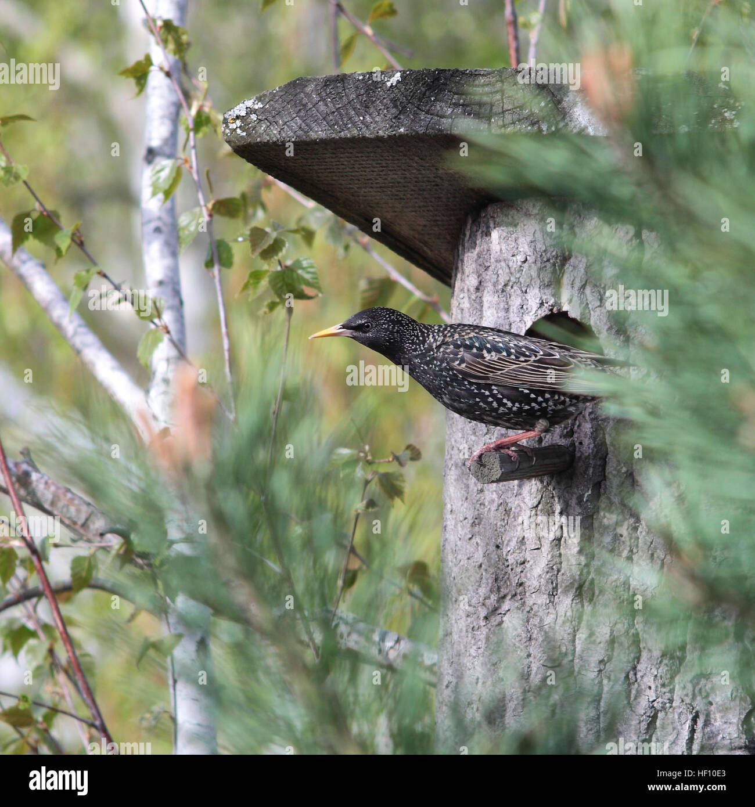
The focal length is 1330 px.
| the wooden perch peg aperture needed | 2.0 cm |
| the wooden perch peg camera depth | 80.7 cm |
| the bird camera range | 86.8 cm |
